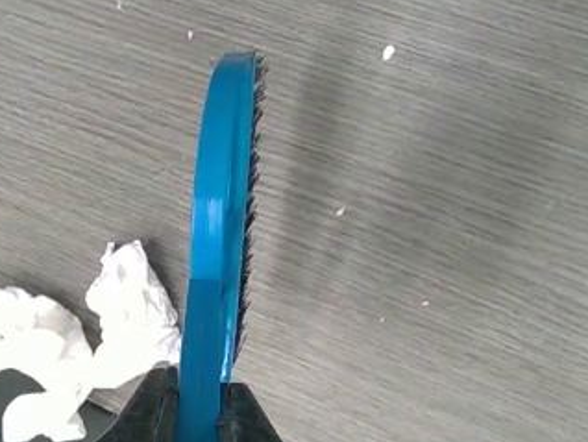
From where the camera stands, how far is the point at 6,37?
0.32 metres

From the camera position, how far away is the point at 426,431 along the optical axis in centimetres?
29.6

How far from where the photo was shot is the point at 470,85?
28.0 cm

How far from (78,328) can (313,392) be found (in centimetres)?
11.4

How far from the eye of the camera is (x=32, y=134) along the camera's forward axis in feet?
1.06

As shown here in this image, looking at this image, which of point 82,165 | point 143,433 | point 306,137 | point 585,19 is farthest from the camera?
point 82,165

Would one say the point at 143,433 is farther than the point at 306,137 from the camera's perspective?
No

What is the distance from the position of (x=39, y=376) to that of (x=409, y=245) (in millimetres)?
175

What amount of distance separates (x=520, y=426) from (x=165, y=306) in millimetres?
153

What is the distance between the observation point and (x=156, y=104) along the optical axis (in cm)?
30.9

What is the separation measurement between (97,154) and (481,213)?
0.535 ft

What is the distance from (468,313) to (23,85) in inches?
8.50

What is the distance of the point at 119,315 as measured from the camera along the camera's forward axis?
0.991ft

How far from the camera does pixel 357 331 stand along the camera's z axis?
0.979 feet

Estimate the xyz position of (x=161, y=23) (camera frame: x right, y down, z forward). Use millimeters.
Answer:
(-55, -81, 306)

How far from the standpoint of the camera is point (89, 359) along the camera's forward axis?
32.3 centimetres

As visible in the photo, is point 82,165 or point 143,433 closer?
point 143,433

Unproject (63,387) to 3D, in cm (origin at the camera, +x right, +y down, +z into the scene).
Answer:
(-10.6, 7.6, 31.9)

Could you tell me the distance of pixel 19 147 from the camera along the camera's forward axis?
32.7cm

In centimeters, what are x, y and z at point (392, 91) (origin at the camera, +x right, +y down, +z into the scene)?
(3.6, -4.8, 28.7)

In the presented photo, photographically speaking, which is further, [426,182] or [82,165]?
[82,165]

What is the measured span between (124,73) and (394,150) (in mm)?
118

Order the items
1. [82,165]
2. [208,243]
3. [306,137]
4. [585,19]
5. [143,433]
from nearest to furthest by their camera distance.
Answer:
[143,433], [208,243], [585,19], [306,137], [82,165]
